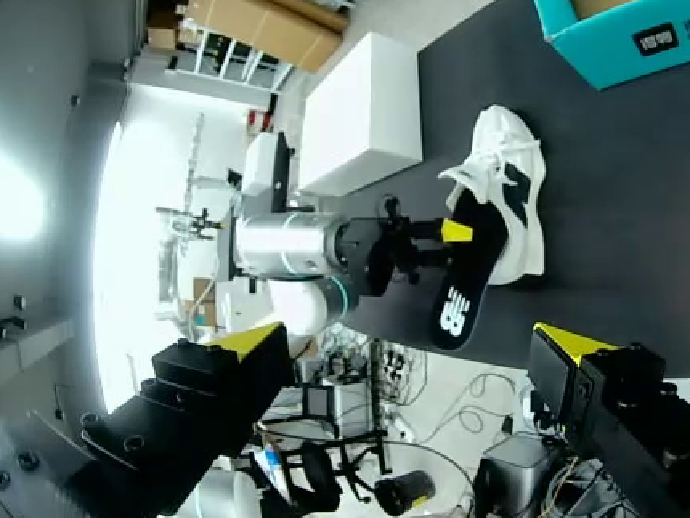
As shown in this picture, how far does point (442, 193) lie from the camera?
0.65 m

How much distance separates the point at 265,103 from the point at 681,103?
17.689ft

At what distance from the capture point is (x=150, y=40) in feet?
11.79

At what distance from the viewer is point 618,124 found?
32.0 cm

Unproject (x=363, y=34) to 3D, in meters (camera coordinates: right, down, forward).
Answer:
(0.090, -2.071, 2.669)

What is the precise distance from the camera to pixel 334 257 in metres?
0.49

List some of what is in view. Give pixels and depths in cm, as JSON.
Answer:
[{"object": "shoe", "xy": [514, 177], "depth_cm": 43.4}, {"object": "insole", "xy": [462, 297], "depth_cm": 36.9}]

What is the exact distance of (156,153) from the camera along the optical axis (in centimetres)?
418.4

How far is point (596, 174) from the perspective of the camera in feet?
1.18

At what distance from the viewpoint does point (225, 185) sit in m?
3.66

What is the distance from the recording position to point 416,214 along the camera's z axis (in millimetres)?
713

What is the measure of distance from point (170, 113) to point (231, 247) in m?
2.93

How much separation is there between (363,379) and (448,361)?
26.11 inches

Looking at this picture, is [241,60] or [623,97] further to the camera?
[241,60]

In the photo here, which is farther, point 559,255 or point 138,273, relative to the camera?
point 138,273

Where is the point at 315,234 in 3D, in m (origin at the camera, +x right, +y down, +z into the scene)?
(-0.044, -0.034, 0.496)

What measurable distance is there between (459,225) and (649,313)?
285 mm

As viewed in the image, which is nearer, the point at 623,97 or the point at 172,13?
the point at 623,97
